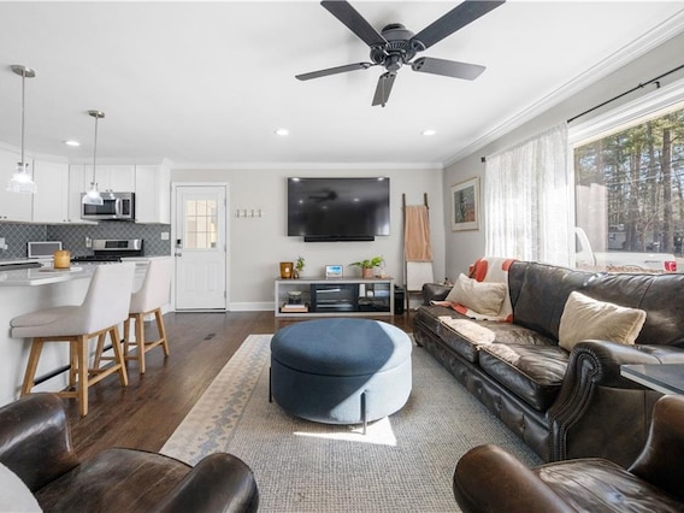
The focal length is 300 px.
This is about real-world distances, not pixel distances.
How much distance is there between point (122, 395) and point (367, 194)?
3977 millimetres

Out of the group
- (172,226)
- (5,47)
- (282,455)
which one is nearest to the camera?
(282,455)

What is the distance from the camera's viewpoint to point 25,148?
388 cm

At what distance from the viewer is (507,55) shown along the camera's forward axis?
2201 mm

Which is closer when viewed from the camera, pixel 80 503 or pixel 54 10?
pixel 80 503

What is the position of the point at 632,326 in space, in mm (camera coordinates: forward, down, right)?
(1601, 357, 1466)

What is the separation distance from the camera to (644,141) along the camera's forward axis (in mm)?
2271

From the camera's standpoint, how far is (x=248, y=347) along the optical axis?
3.19 metres

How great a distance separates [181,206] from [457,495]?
516 centimetres

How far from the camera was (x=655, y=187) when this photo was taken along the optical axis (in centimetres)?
220

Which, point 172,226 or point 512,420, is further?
point 172,226

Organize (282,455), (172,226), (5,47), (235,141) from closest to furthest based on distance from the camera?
(282,455)
(5,47)
(235,141)
(172,226)

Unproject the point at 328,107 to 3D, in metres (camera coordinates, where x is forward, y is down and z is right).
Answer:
(2.93, -1.44, -0.14)

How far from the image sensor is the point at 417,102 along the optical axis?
2.90 meters

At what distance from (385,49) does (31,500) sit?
2230 millimetres

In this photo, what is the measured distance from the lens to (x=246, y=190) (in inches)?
192

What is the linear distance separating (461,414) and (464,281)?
1.40m

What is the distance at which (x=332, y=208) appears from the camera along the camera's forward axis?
485cm

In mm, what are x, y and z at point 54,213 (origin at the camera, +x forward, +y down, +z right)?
(4301, -635, -4276)

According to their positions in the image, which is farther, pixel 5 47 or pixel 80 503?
pixel 5 47

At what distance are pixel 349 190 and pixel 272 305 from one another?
7.40ft

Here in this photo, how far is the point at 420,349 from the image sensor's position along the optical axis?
313 cm

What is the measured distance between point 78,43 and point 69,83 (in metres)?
0.69
